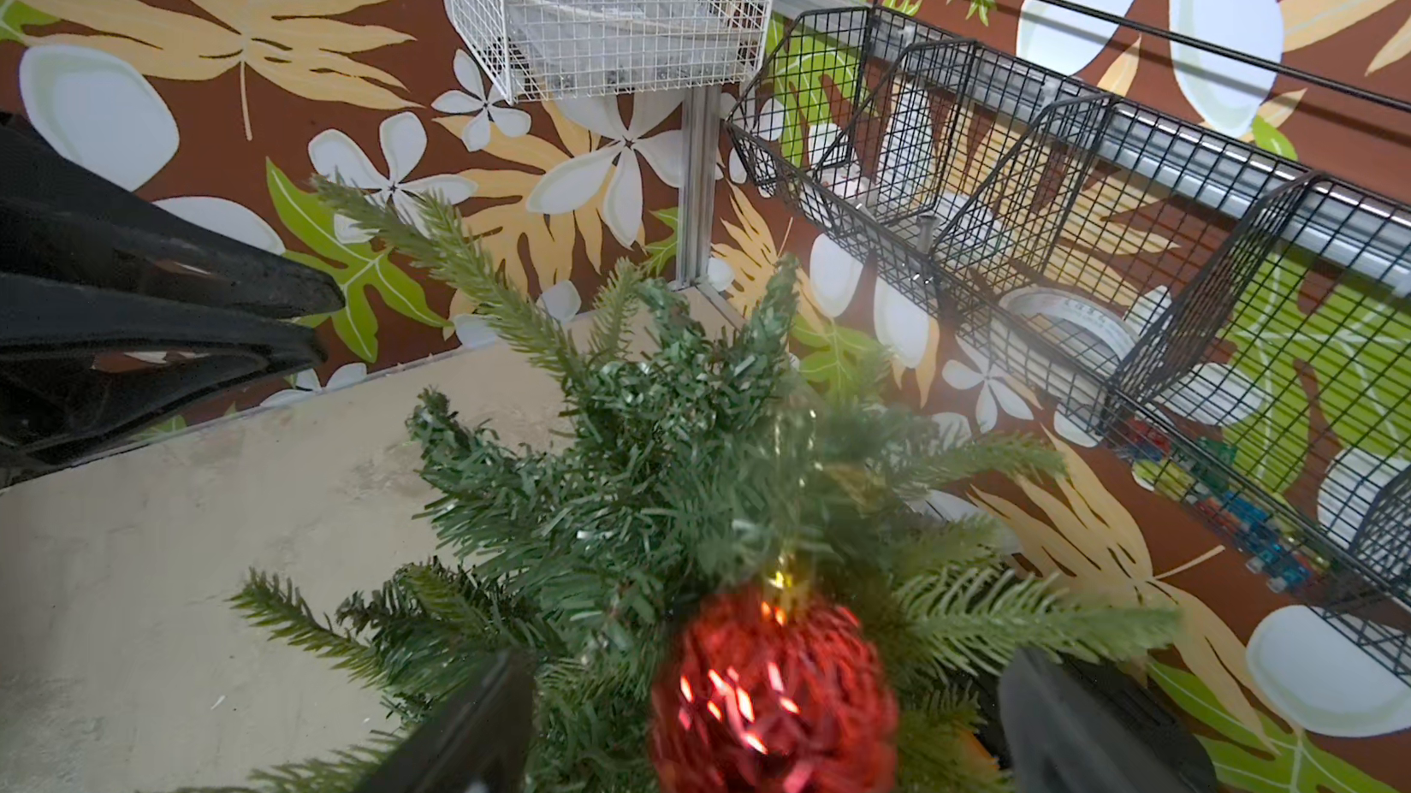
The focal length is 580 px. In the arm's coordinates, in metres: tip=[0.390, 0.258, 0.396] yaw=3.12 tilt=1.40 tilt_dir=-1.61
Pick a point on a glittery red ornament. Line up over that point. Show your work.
Glittery red ornament: at (777, 712)
Where the gripper would land: (747, 755)
Offset right in the image ≈ 0.005 m
Offset up in the image ≈ 0.006 m
Image right, in the arm's axes = (cos(yaw), sin(yaw)) = (cos(3.12), sin(3.12)) = (-1.000, 0.022)
Image up, in the arm's axes = (-sin(yaw), cos(yaw)) = (-0.022, -1.000)
Move = offset right × image right + offset up × image up = 0.005 × (-1.000, 0.022) + 0.006 × (-0.022, -1.000) = (-0.005, -0.006) m
Goal = tip + move = (0.390, 0.258) + (-0.005, -0.006) = (0.385, 0.252) m
Distance to move = √((-0.005)² + (-0.006)²) = 0.008 m
Lined up to begin with (within 0.02 m)? 0.008 < 0.02, so yes
